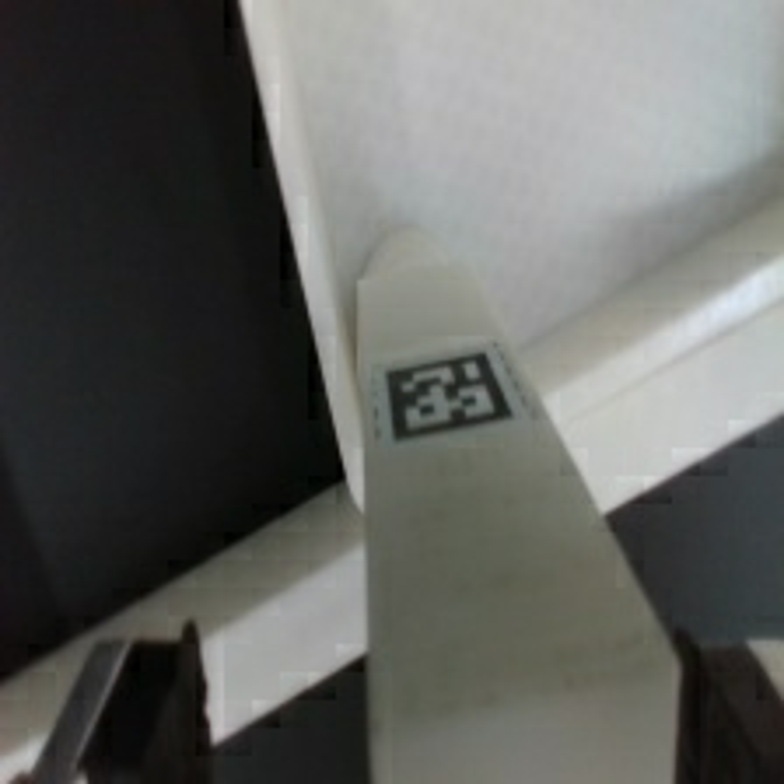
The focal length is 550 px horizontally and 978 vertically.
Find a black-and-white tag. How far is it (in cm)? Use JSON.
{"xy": [446, 390], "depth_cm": 10.1}
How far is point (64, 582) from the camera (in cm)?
18.9
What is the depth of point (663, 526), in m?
0.206
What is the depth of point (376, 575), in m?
0.069
